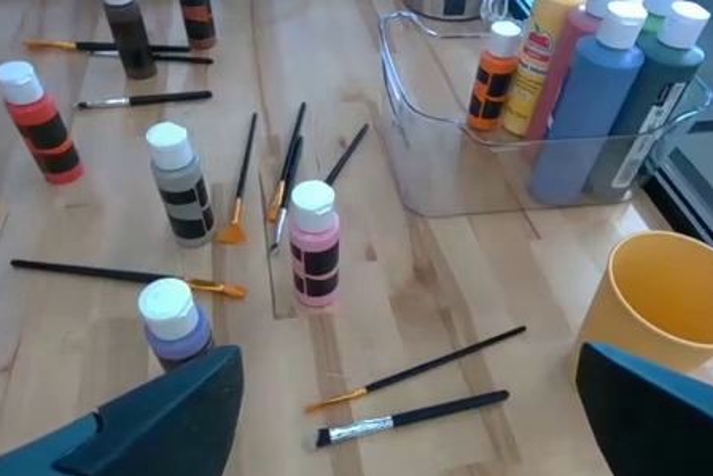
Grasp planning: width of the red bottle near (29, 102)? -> Looks like 33 mm.
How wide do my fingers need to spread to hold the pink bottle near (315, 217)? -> It measures about 31 mm.
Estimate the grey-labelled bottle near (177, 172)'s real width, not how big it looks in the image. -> Something like 31 mm.
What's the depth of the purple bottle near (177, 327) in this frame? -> Roughly 268 mm.
